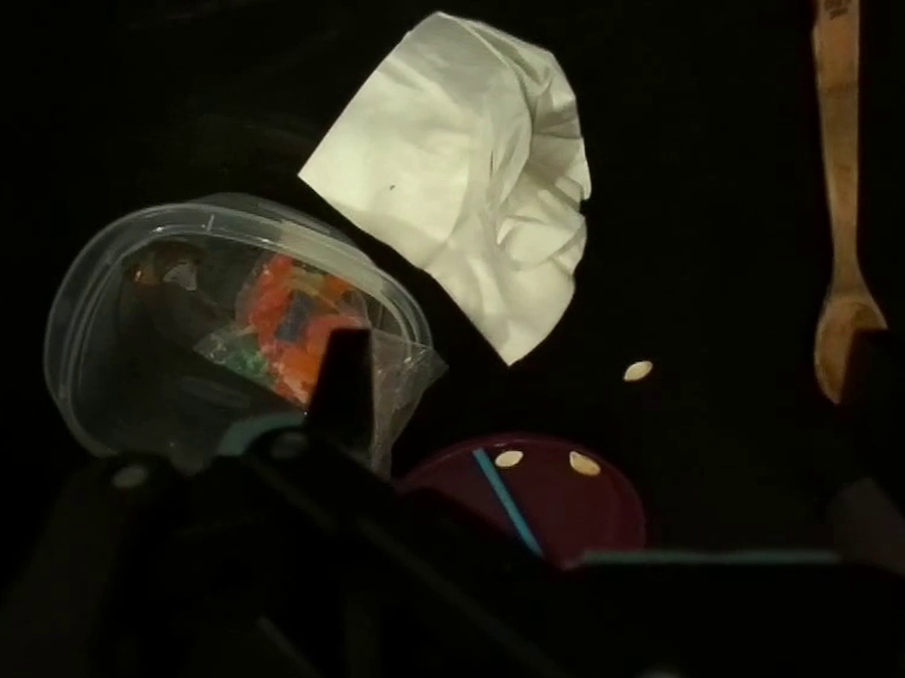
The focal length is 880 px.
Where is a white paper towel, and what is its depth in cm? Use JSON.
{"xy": [445, 162], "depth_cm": 45.1}
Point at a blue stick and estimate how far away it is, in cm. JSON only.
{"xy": [482, 458], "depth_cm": 55.2}
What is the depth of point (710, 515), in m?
0.608
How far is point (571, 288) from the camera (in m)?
0.461
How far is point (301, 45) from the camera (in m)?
0.422
